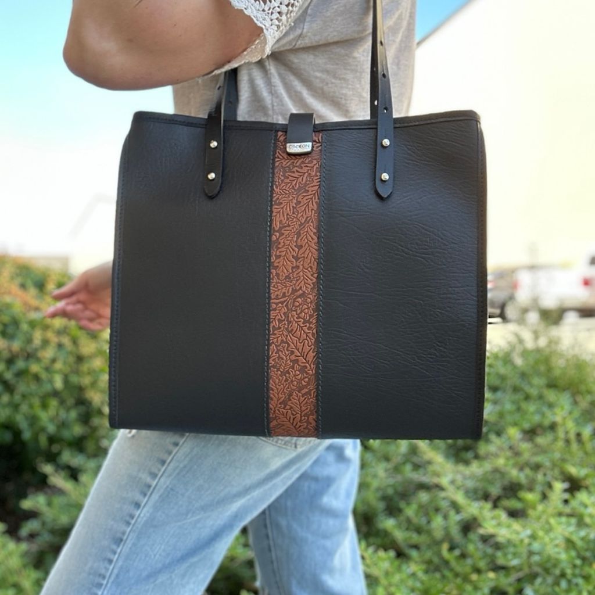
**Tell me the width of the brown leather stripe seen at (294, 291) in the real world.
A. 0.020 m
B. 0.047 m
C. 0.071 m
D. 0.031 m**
B. 0.047 m

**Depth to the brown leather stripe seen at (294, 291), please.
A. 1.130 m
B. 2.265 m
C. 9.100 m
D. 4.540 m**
A. 1.130 m

